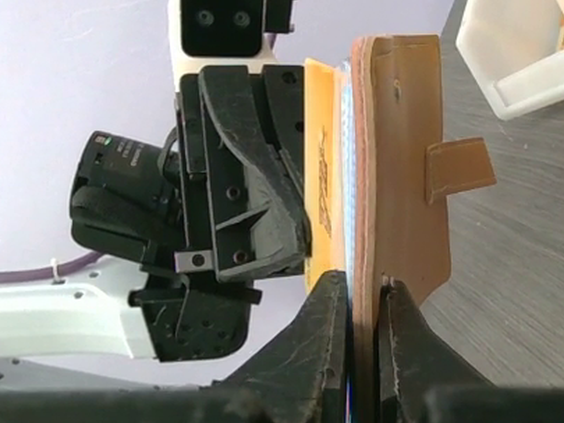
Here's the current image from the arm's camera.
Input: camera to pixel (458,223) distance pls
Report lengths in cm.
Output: 50.1cm
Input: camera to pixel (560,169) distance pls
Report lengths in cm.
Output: 38.1cm
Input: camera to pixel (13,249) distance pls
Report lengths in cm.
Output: 77.5cm
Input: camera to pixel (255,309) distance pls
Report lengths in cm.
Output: 84.4cm
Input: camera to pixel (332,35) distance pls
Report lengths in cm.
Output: 75.8cm
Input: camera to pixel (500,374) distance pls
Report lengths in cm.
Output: 37.5cm
